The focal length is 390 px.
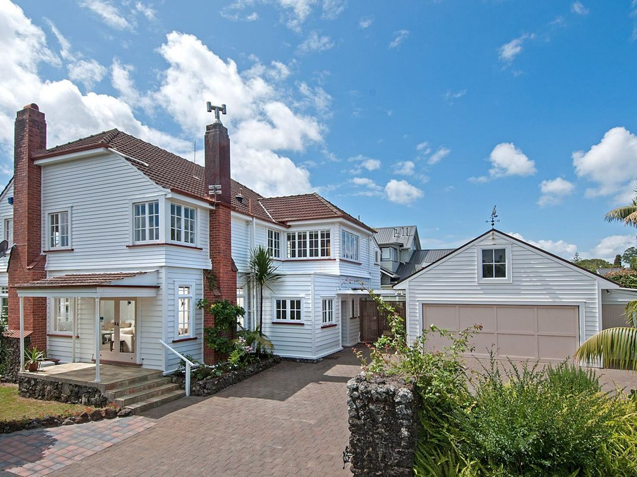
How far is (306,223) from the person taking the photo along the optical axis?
17.4m

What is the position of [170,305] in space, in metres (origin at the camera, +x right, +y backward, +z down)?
(-4.36, -11.55, 1.99)

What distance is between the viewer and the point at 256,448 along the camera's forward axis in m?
7.00

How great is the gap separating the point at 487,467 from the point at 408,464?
0.95 m

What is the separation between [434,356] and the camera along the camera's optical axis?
18.9 ft

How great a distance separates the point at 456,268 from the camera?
575 inches

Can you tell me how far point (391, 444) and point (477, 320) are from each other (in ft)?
34.7

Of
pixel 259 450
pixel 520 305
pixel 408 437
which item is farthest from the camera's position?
pixel 520 305

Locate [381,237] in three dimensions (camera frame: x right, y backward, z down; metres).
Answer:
(6.28, -38.53, -0.12)

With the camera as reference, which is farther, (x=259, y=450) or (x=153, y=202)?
(x=153, y=202)

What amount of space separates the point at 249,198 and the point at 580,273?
13.0 m

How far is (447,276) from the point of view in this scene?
48.3 ft

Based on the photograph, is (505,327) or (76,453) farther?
(505,327)

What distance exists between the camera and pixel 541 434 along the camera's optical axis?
441cm

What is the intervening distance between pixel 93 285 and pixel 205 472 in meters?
5.89

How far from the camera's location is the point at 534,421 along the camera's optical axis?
4.44m

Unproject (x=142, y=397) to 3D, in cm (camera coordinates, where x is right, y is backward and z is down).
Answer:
(-433, -964, 393)

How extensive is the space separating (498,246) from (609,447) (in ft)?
32.8

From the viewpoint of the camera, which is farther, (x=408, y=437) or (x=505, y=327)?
(x=505, y=327)

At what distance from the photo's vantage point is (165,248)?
11.4m

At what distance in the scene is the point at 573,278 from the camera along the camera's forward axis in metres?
13.2

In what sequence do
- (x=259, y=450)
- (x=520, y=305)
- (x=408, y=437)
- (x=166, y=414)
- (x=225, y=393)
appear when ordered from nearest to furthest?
(x=408, y=437) < (x=259, y=450) < (x=166, y=414) < (x=225, y=393) < (x=520, y=305)

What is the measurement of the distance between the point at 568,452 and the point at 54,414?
9.74 meters
